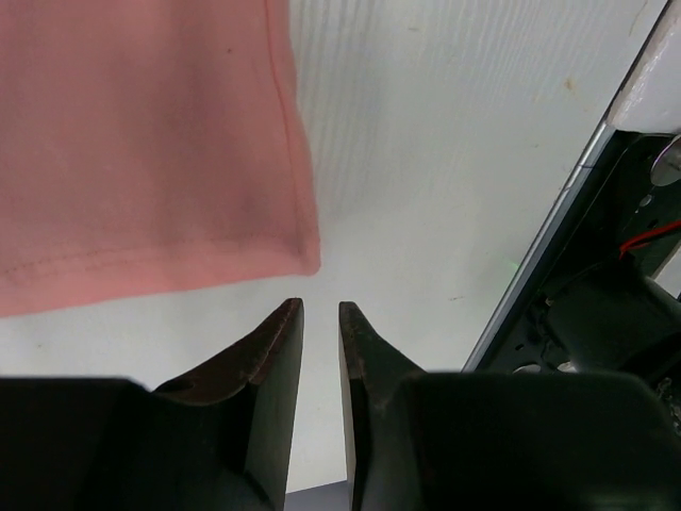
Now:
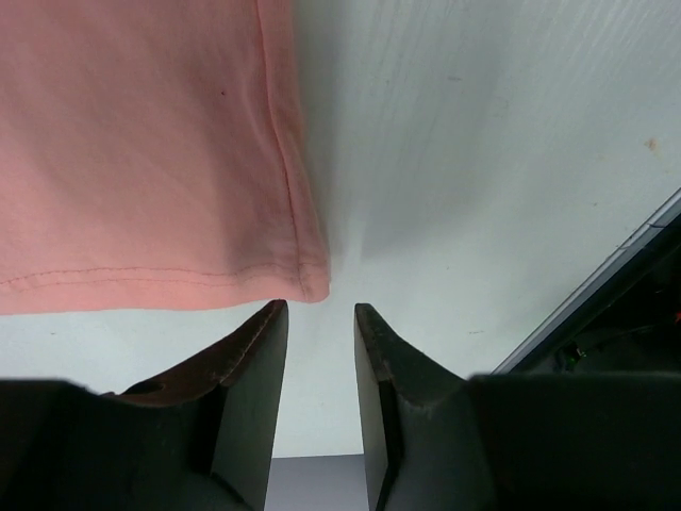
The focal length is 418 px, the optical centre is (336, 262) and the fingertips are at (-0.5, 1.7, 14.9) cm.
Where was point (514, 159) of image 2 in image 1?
[467, 103]
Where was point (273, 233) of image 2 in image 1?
[278, 200]
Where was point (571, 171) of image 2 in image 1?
[513, 114]
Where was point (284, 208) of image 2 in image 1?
[286, 171]
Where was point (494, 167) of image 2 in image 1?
[451, 112]
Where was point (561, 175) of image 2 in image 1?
[505, 117]
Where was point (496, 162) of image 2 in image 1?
[453, 107]
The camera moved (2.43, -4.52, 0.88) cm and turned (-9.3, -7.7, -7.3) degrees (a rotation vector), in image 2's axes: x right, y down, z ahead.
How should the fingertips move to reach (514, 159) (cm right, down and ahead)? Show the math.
Match in image 1: (467, 103)
Lens distortion: small
Without the rotation = (467, 103) rotated by (9.3, 7.7, 7.3) degrees = (573, 32)
Disparity in y = 32 - 159 = -127 px
Pixels from centre = 32 - 262 = -230 px
Depth = (focal length * move down - pixels from centre * move ahead) / disparity = (418 * (-4.52) - (-230) * 0.88) / (-127) = (-1889.36 - (-202.4)) / (-127) = -1686.96 / (-127) = 13.3 cm
Right of the camera = (x - centre x) * depth / focal length = (514 - 336) * 13.3 / 418 = 5.7 cm
Down from the camera = (y - centre y) * depth / focal length = (159 - 262) * 13.3 / 418 = -3.3 cm
Offset = (right, down, depth) - fingertips = (5.7, -3.3, 13.3) - (-0.5, 1.7, 14.9) = (6.2, -5.0, -1.6) cm
Would closing now pinch that exact spot? no
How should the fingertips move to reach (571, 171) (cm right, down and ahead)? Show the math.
Match in image 1: (513, 114)
Lens distortion: small
Without the rotation = (513, 114) rotated by (9.3, 7.7, 7.3) degrees = (626, 49)
Disparity in y = 49 - 171 = -122 px
Pixels from centre = 49 - 262 = -213 px
Depth = (focal length * move down - pixels from centre * move ahead) / disparity = (418 * (-4.52) - (-213) * 0.88) / (-122) = (-1889.36 - (-187.44)) / (-122) = -1701.92 / (-122) = 14.0 cm
Right of the camera = (x - centre x) * depth / focal length = (571 - 336) * 14.0 / 418 = 7.9 cm
Down from the camera = (y - centre y) * depth / focal length = (171 - 262) * 14.0 / 418 = -3.0 cm
Offset = (right, down, depth) - fingertips = (7.9, -3.0, 14.0) - (-0.5, 1.7, 14.9) = (8.4, -4.7, -0.9) cm
Would closing now pinch that exact spot? no
